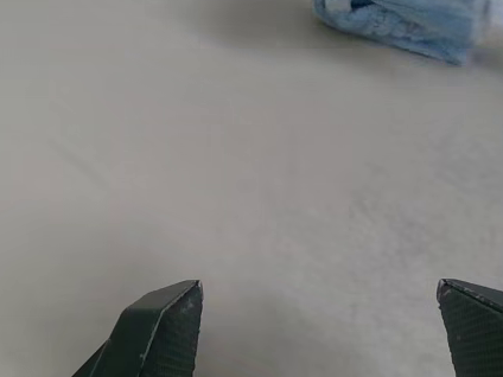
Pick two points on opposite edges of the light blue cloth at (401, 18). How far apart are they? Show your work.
True span ≈ 13.6 cm
Edge pixels: (320, 18), (486, 18)
Span in the image = 486 − 320 = 166 px
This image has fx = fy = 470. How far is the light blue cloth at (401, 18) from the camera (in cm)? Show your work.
Distance = focal length × true span / span in the image = 470 × 13.6 / 166 = 38.5 cm
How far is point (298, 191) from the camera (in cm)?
23.4
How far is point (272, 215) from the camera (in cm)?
21.8
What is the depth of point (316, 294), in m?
0.188
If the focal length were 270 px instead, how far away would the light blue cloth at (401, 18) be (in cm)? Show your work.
Distance = focal length × true span / span in the image = 270 × 13.6 / 166 = 22.1 cm
